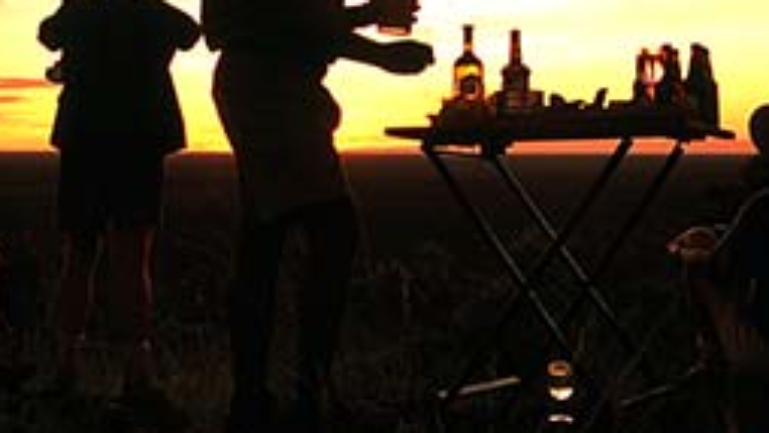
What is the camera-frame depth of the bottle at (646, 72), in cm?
610.5
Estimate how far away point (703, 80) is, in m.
6.13
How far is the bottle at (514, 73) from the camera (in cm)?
625.8
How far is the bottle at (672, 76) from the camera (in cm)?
605.3
